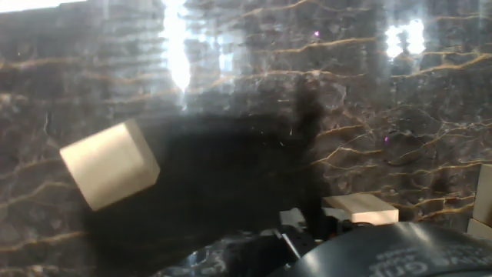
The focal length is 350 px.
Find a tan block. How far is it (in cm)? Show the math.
Pixel: (110, 161)
Edges: (97, 133), (126, 196)
Apparent size = sqrt((126 - 97)^2 + (196 - 133)^2) = 69 px
Real size ≈ 4.9 cm
Distance = focal length * real size / apparent size = 350 * 4.9 / 69 = 24.9 cm
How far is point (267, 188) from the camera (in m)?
0.325
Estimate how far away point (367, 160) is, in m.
0.339
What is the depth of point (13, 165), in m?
0.283
